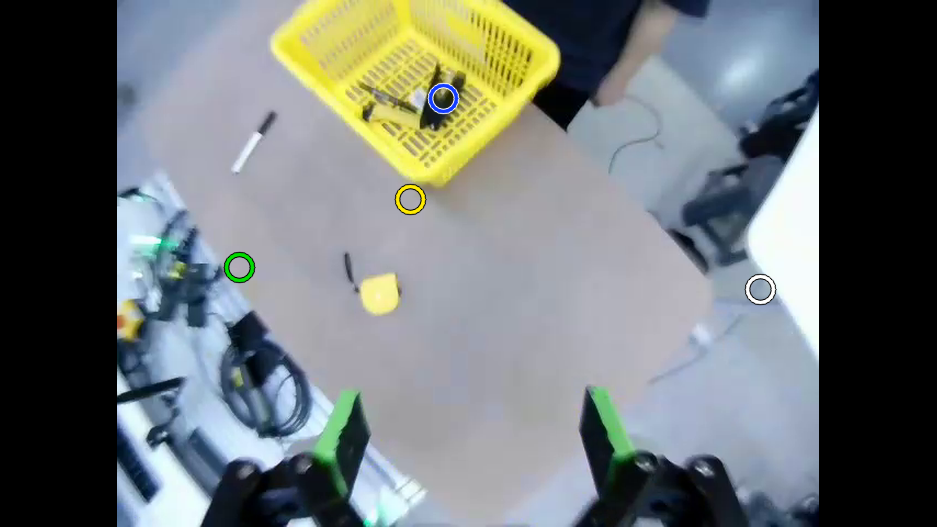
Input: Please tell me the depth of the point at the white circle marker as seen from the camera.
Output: About 145.6 cm.
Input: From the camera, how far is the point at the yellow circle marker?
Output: The camera is 63.0 cm from the point at the yellow circle marker.
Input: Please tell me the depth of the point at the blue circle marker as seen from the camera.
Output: It's about 60.6 cm away.
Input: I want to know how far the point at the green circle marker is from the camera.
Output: 63.7 cm from the camera.
